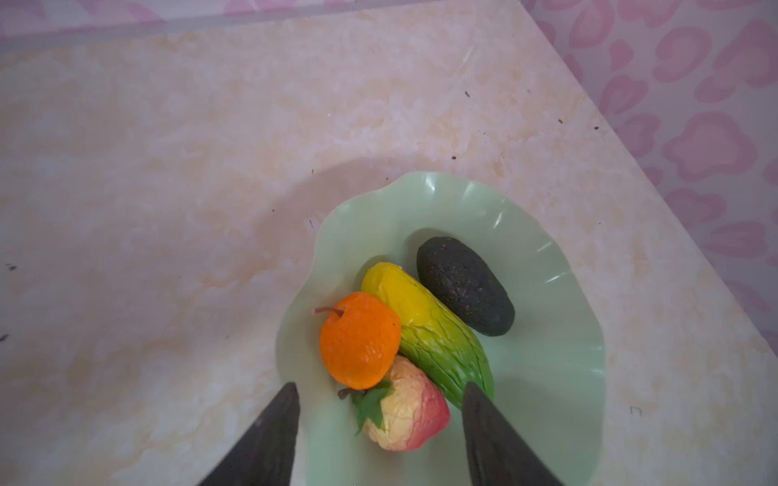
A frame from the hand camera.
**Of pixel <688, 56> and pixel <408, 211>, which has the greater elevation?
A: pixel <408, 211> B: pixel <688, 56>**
B

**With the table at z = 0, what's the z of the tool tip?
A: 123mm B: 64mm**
A

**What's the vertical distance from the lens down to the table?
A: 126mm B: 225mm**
B

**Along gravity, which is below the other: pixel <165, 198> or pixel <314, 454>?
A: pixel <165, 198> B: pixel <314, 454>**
A

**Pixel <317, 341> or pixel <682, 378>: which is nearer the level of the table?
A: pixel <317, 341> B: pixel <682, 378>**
B

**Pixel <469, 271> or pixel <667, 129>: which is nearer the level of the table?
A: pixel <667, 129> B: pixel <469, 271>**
A

